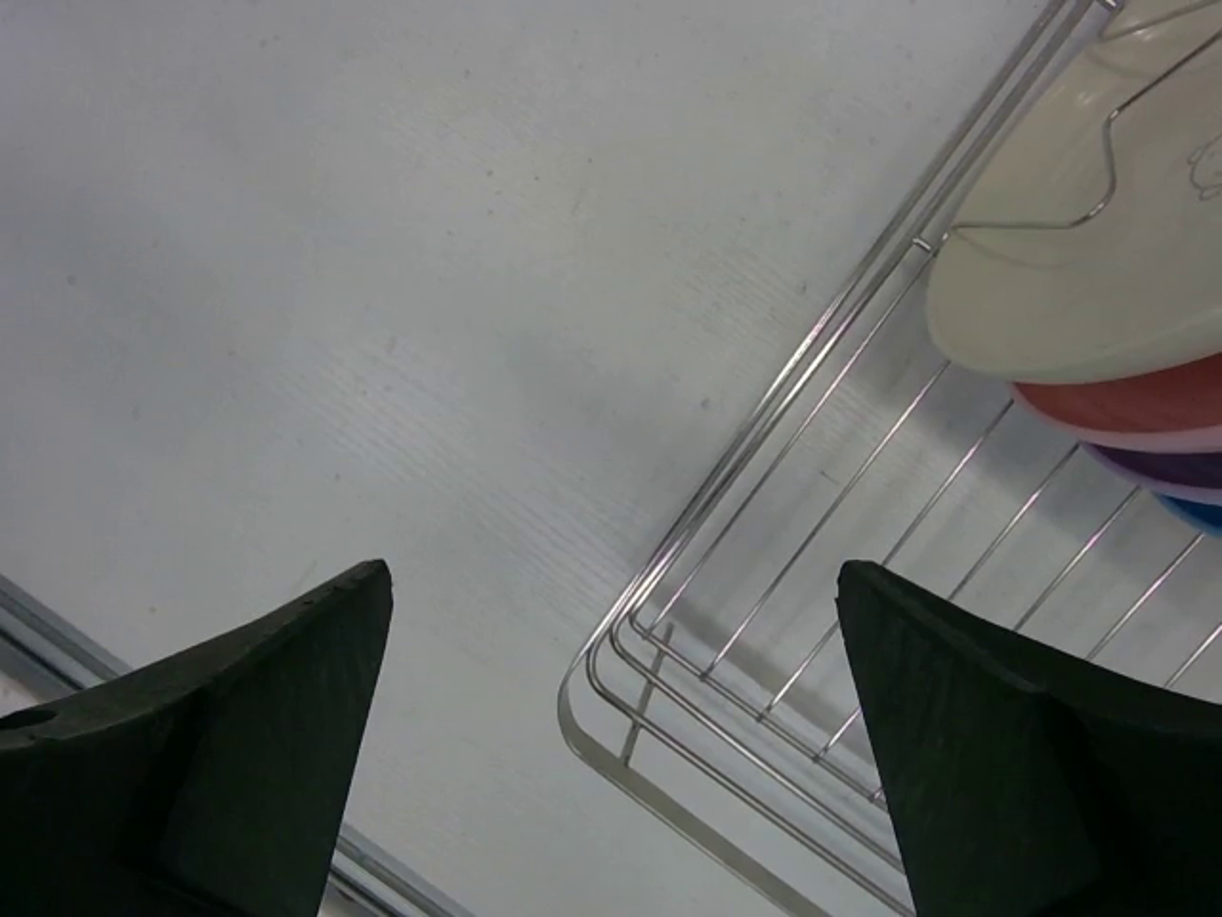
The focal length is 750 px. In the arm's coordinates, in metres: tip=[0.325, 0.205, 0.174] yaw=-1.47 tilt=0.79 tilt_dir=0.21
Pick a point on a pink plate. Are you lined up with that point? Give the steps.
Pink plate: at (1146, 405)
Spot straight below the gripper: (658, 490)
Offset right in the picture ≈ 0.132 m
Offset up in the picture ≈ 0.034 m
Picture right, in the arm's axes = (cos(yaw), sin(yaw)) = (cos(-1.47), sin(-1.47)) = (0.101, -0.995)
Picture up, in the arm's axes = (-sin(yaw), cos(yaw)) = (0.995, 0.101)
Move = offset right × picture right + offset up × picture up = 0.132 × (0.101, -0.995) + 0.034 × (0.995, 0.101) = (0.047, -0.128) m
Target = tip + move = (0.325, 0.205) + (0.047, -0.128) = (0.372, 0.077) m
Distance to move = √(0.047² + (-0.128)²) = 0.136 m
Lined up (within 0.02 m)? 0.136 ≥ 0.02, so no
